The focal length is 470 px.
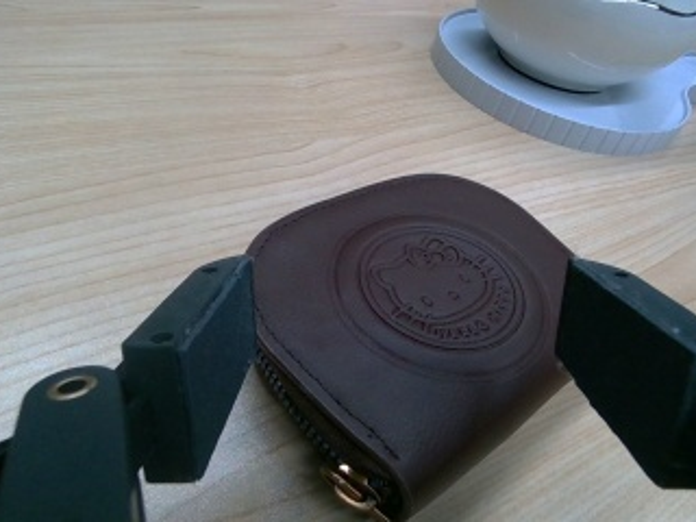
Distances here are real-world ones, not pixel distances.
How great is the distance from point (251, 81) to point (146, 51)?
5.9cm

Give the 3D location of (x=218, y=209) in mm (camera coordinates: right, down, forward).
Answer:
(-49, -20, 182)

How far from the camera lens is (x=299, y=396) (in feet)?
0.364

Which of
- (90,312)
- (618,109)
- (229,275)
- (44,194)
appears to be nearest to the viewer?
(229,275)

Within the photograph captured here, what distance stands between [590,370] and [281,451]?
0.080m

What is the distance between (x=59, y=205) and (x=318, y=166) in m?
0.101

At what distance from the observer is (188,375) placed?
6.7cm

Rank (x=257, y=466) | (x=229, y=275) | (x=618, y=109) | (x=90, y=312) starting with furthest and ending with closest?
(x=618, y=109), (x=90, y=312), (x=257, y=466), (x=229, y=275)

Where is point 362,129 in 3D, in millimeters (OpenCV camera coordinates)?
(7, -66, 237)

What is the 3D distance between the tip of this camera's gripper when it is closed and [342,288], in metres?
0.022

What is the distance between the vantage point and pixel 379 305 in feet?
0.421

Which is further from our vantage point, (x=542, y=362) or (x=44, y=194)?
(x=44, y=194)

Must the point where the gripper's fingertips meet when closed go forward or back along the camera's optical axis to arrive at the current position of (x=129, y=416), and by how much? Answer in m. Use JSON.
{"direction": "back", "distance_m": 0.051}

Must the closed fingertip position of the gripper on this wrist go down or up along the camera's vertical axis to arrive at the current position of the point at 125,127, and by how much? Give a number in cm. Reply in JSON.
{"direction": "up", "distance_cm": 6.5}

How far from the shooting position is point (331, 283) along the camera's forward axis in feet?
0.431

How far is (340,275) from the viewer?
0.134 meters

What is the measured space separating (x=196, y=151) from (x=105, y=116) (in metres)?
0.045

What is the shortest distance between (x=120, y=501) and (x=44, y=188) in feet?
0.536

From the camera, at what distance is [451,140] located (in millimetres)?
245

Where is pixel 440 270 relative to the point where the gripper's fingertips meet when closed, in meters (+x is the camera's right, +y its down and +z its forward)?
(0.015, -0.005, 0.028)

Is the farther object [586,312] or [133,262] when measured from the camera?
[133,262]

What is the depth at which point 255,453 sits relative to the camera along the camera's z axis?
12.4cm

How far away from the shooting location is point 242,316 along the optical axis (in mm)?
90

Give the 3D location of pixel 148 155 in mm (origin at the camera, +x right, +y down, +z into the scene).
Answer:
(-82, -44, 197)

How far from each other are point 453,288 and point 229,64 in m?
0.192

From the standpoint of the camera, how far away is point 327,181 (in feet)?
0.672
